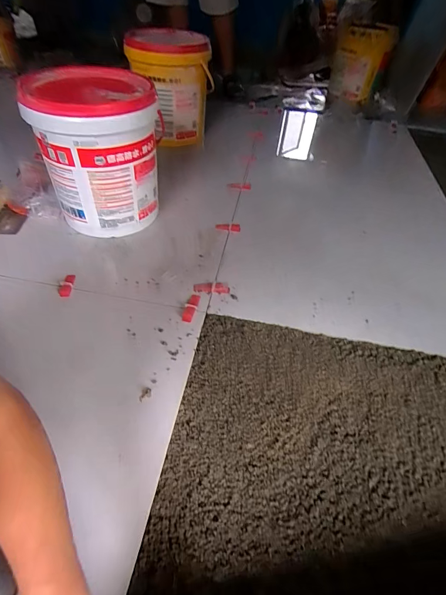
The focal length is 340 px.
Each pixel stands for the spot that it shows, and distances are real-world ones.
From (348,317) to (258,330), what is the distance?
8.99 inches

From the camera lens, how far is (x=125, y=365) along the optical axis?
67.5 centimetres

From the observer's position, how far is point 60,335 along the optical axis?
711 millimetres

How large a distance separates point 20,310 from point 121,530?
0.50 meters

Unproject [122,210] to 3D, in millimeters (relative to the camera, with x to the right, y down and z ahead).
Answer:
(-266, -230, 899)

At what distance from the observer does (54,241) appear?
3.015 ft

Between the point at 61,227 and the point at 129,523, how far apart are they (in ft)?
2.50

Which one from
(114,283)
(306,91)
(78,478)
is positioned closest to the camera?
(78,478)

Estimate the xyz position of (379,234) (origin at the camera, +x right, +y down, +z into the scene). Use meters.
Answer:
(0.577, -0.233, 1.245)

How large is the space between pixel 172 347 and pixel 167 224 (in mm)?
423

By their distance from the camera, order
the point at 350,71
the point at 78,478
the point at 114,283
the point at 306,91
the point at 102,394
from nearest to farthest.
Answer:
the point at 78,478 → the point at 102,394 → the point at 114,283 → the point at 350,71 → the point at 306,91

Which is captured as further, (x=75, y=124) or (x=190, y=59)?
(x=190, y=59)

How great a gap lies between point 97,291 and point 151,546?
531 millimetres

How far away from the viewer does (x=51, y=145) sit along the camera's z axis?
76.1cm

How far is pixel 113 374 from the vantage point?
0.66 m

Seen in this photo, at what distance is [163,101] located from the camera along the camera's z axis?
123.2 centimetres

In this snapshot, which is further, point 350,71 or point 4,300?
point 350,71

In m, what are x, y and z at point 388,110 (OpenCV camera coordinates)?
(0.986, -1.112, 2.008)

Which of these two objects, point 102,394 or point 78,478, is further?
point 102,394

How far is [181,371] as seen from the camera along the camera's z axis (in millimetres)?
681

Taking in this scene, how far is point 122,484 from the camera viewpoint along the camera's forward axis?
54.3 cm

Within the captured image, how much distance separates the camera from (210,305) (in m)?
0.80

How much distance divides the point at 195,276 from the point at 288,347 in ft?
0.99
